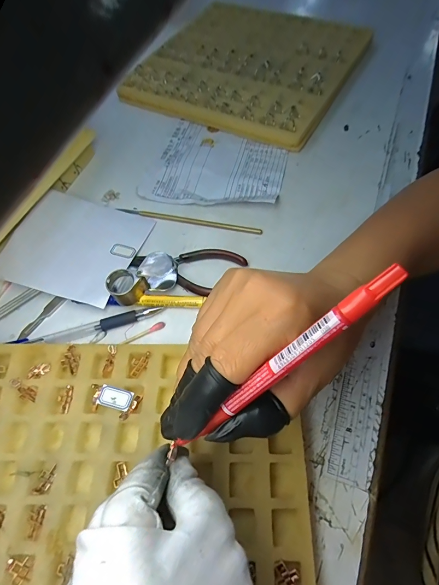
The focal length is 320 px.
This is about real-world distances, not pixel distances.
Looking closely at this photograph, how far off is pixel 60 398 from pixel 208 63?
446 mm

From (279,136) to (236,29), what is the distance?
251 millimetres

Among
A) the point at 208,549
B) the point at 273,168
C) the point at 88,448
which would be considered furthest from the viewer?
the point at 273,168

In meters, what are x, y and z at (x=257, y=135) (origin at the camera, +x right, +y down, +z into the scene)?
(0.043, -0.179, 0.378)

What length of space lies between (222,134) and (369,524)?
1.308 feet

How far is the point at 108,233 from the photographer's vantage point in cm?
31.8

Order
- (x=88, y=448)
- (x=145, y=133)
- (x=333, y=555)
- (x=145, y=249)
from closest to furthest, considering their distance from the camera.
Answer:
(x=333, y=555) → (x=88, y=448) → (x=145, y=249) → (x=145, y=133)

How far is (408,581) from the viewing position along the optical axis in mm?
327

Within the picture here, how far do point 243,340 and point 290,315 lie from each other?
2.3cm

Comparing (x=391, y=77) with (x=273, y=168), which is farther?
(x=391, y=77)

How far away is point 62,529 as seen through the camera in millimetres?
193

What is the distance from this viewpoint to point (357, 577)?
178mm

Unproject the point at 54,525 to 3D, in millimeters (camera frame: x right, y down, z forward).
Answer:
(-101, 142, 190)

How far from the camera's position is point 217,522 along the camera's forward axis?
0.14m

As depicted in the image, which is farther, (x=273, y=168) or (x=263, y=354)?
(x=273, y=168)

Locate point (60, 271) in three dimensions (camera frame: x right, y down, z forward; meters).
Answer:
(-0.142, -0.018, 0.293)

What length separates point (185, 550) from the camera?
12.1 centimetres

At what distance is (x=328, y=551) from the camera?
186 millimetres

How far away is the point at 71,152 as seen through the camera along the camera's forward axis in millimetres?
350

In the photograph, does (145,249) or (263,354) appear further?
(145,249)

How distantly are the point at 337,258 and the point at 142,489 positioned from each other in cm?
17.5

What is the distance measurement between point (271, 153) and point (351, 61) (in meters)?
0.18

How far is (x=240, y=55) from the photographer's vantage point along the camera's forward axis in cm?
44.2
